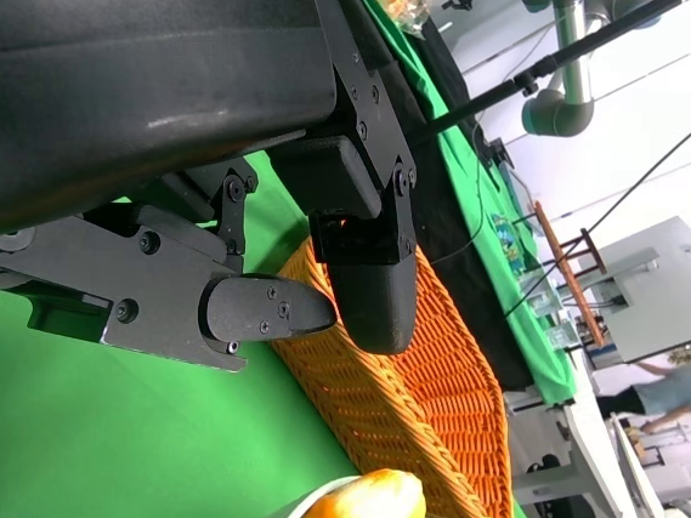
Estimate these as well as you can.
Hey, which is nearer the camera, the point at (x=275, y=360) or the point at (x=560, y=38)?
the point at (x=275, y=360)

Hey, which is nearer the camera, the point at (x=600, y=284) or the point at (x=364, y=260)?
the point at (x=364, y=260)

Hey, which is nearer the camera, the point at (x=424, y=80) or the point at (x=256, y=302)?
the point at (x=256, y=302)

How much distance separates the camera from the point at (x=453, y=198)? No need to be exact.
86 cm

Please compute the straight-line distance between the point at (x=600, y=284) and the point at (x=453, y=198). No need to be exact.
80 cm

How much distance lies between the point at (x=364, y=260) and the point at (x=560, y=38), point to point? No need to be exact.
129 cm

